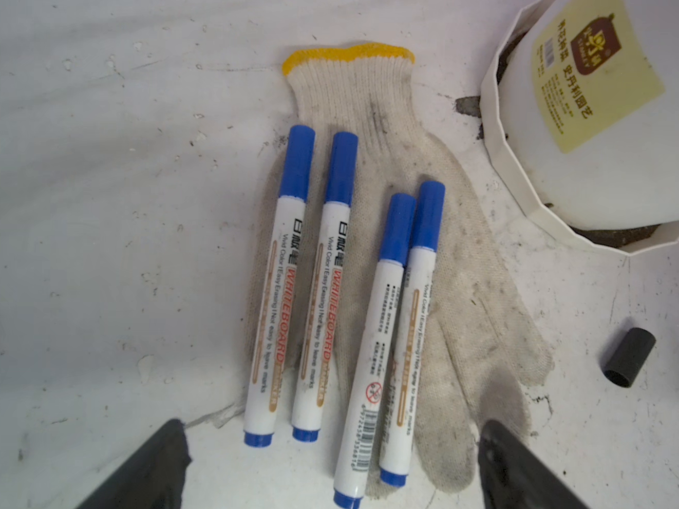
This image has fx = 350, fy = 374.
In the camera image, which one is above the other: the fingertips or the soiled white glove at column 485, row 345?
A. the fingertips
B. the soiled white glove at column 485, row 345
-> B
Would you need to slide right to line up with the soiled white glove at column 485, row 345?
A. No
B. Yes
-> B
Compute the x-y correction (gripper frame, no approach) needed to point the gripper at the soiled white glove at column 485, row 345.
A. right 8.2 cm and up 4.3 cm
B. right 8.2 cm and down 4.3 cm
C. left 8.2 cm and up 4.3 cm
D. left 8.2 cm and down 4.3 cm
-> B
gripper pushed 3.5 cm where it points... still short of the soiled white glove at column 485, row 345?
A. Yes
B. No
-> A
